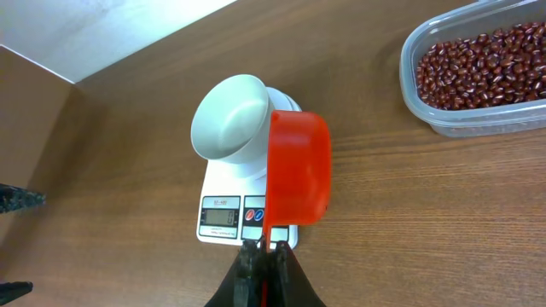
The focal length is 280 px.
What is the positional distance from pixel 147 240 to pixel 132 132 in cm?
27.2

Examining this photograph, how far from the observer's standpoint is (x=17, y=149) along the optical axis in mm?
817

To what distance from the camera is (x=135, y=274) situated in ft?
1.468

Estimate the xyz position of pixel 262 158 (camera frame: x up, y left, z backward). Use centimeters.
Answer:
(-0.7, 1.0, -34.9)

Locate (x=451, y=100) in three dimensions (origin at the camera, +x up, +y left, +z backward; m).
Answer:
(0.049, -0.169, -0.257)

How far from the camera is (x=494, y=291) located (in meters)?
0.226

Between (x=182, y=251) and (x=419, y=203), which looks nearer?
(x=419, y=203)

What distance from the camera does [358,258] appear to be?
28.7 centimetres

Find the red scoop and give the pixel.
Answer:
[299, 166]

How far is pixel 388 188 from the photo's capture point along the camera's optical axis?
0.979 feet

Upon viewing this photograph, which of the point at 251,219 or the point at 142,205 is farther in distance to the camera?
the point at 142,205

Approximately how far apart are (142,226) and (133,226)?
1.09 inches

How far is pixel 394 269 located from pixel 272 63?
0.355 metres

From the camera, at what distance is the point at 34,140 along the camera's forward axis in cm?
85.5

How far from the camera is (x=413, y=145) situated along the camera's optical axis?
0.302m

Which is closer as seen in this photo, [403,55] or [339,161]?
[403,55]

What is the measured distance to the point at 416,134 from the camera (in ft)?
0.998

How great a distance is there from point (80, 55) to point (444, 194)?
992 mm
